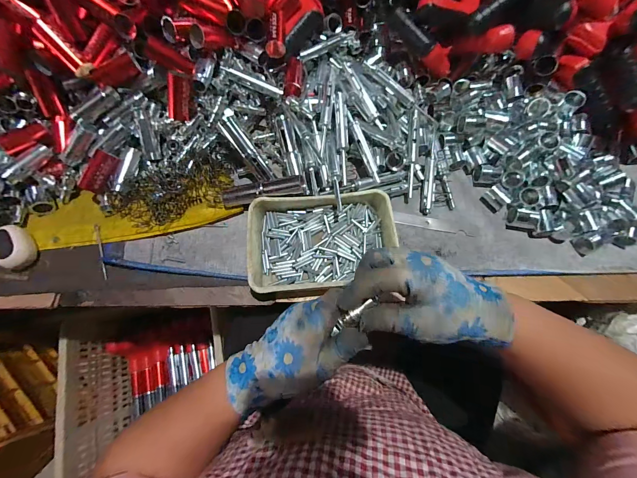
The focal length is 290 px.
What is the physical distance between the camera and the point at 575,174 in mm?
415

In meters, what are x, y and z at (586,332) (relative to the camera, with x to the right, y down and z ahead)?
(0.264, 0.092, 0.281)

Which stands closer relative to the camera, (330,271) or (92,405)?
(330,271)

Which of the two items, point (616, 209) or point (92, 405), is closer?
point (616, 209)

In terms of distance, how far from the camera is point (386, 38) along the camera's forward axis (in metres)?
0.532

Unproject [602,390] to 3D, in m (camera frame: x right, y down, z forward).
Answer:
(0.262, 0.140, 0.263)

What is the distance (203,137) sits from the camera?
0.448 metres

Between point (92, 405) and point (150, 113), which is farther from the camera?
point (92, 405)

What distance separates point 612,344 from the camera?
27.4cm

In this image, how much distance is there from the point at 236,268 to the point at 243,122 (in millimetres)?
246

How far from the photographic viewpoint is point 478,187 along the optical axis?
1.519 ft

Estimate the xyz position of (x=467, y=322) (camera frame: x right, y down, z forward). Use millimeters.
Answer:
(121, 68, 232)

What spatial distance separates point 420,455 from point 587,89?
1.862ft

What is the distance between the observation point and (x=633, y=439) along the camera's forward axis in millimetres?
236

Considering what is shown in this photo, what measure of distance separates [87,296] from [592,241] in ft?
2.389

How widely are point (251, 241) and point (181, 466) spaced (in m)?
0.250

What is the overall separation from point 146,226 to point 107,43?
282 mm

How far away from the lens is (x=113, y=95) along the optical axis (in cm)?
41.7

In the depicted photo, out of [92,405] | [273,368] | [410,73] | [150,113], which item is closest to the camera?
[273,368]

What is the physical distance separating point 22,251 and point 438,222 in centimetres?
61.0

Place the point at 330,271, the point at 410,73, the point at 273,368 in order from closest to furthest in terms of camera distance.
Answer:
the point at 273,368 → the point at 330,271 → the point at 410,73

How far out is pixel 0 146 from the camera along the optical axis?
43.5 centimetres

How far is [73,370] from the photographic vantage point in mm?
660
